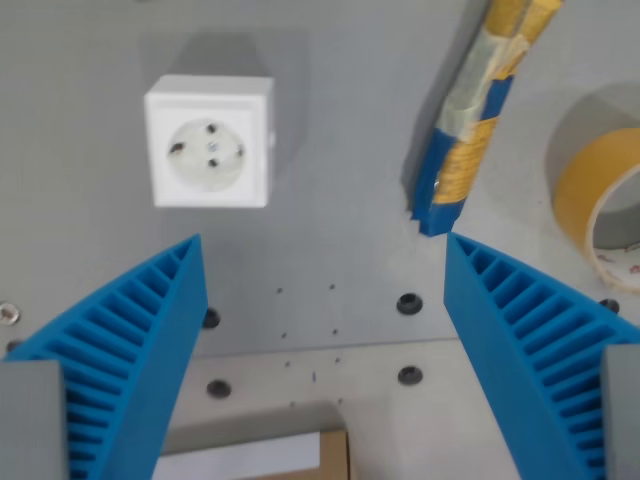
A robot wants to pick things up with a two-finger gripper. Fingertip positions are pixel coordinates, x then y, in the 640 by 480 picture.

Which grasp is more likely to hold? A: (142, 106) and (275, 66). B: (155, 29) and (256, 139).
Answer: A

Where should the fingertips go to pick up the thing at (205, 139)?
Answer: [[142, 136], [289, 140]]

